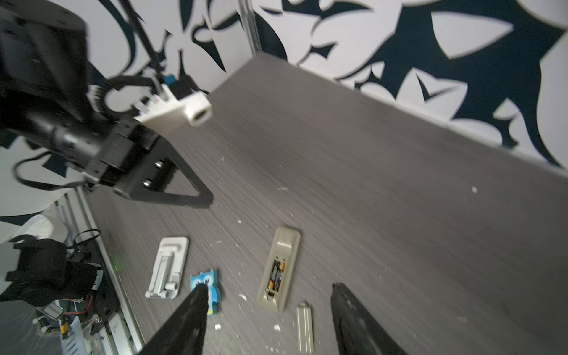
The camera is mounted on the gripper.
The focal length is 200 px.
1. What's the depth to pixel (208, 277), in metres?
0.374 m
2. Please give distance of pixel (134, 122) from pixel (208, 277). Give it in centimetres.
29.0 cm
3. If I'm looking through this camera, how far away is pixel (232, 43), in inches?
28.3 in
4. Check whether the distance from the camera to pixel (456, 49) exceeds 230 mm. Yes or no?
yes
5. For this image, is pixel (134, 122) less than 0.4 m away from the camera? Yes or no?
yes
